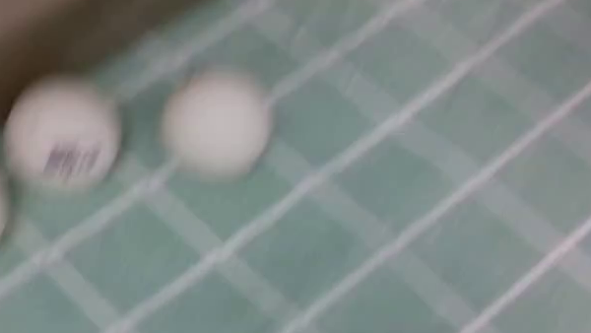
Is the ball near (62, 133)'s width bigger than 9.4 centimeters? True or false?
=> False
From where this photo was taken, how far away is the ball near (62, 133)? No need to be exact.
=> 0.29 meters
